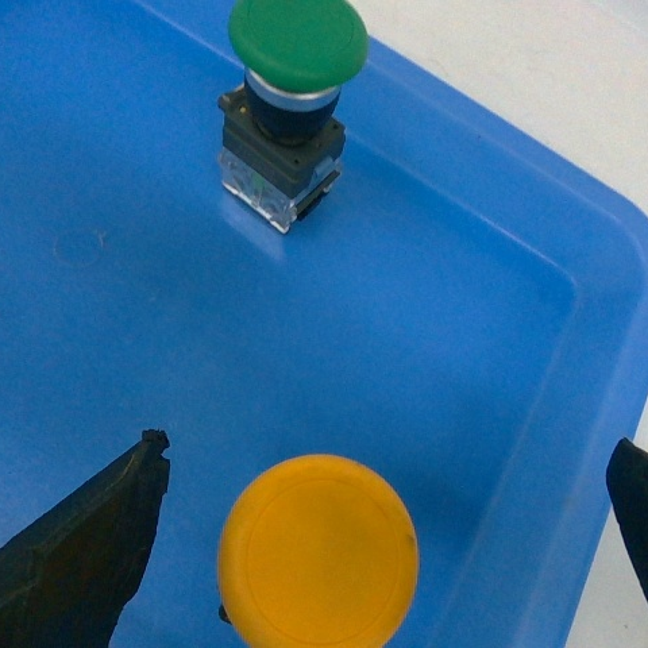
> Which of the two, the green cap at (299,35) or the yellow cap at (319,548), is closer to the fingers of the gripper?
The yellow cap is nearer.
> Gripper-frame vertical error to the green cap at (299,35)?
Move the gripper 6.9 cm up.
